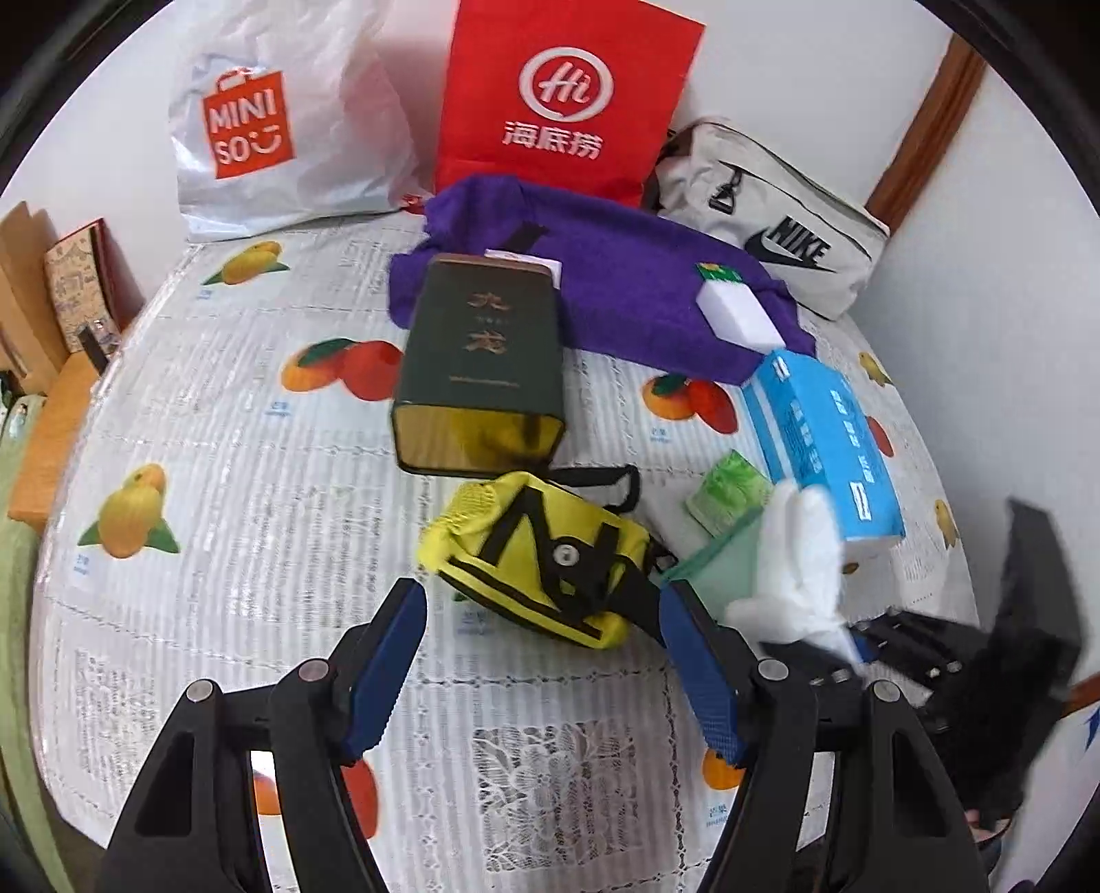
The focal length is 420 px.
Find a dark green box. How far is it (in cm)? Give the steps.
Pixel: (481, 356)
Endpoints: (402, 362), (563, 372)
Span in the image = √((563 − 402)² + (372 − 362)²) = 161 px
True span ≈ 7.5 cm
Depth = focal length × true span ÷ span in the image = 420 × 7.5 ÷ 161 = 19.6 cm
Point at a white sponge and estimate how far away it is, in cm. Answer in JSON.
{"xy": [738, 313], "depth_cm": 31.6}
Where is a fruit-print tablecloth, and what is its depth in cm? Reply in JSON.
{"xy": [226, 440], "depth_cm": 20.0}
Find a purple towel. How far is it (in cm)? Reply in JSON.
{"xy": [639, 295], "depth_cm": 34.4}
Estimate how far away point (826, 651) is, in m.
0.150
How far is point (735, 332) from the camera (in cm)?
31.3
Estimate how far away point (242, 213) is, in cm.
26.1
